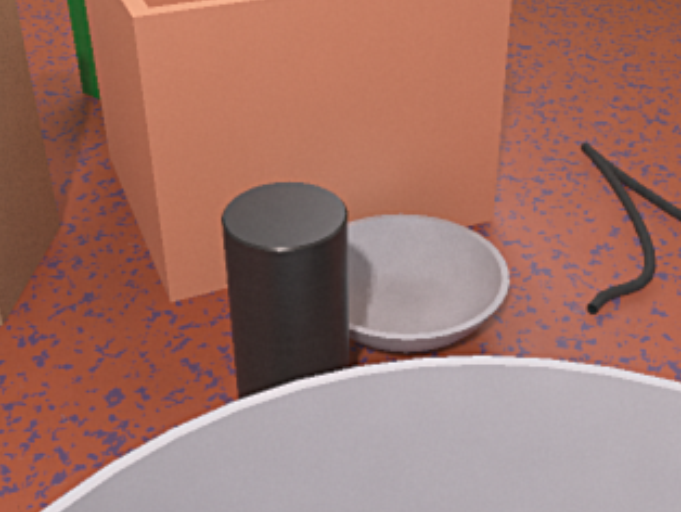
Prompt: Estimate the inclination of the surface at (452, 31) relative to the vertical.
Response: around 0 deg

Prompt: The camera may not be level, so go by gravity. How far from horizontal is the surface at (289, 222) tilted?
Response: around 0 deg

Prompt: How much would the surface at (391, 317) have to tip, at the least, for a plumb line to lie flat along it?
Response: around 90 deg

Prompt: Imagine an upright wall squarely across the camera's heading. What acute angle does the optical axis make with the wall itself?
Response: around 55 deg

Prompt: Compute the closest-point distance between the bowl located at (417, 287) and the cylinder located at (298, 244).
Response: around 0.3in

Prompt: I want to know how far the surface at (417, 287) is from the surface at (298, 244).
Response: around 5.2in

